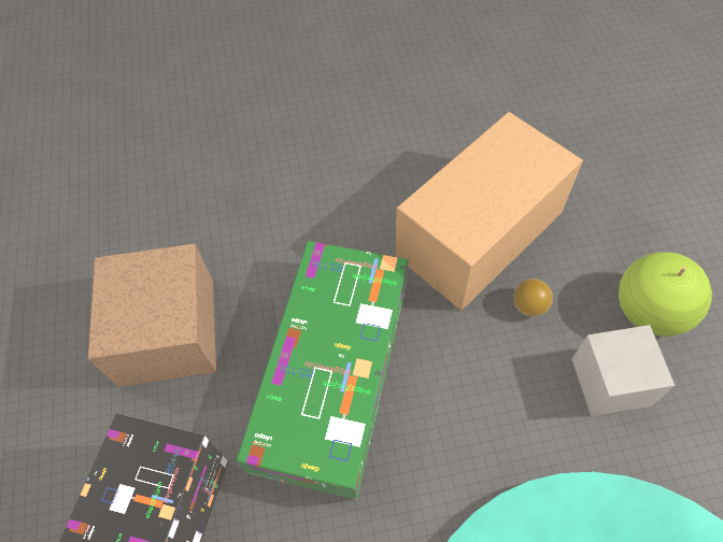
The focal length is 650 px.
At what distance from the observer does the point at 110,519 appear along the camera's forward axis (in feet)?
1.304

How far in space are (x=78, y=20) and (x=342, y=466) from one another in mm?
594

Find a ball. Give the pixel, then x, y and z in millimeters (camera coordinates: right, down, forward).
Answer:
(533, 297), at (135, 21, 510)

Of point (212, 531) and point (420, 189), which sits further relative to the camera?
point (420, 189)

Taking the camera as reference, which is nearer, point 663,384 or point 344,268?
point 663,384

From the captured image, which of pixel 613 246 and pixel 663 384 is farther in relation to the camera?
pixel 613 246

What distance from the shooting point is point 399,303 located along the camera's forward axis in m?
0.517

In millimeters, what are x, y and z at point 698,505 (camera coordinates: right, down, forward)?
(230, 160, 443)

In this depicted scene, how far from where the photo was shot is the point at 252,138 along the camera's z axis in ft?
2.096

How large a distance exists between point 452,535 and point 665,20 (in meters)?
0.581

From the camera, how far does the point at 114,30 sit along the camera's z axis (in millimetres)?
724

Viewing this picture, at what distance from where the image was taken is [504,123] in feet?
1.766

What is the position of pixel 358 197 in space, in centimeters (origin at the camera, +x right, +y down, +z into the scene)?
(-0.3, -6.8, 59.9)

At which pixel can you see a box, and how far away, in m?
(152, 315), 0.478 m

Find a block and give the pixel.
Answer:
[622, 370]

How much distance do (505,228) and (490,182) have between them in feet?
0.144

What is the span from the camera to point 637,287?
48.9cm

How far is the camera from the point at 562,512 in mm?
447

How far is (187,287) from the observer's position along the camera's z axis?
48.8cm

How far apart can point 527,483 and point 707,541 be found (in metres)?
0.121
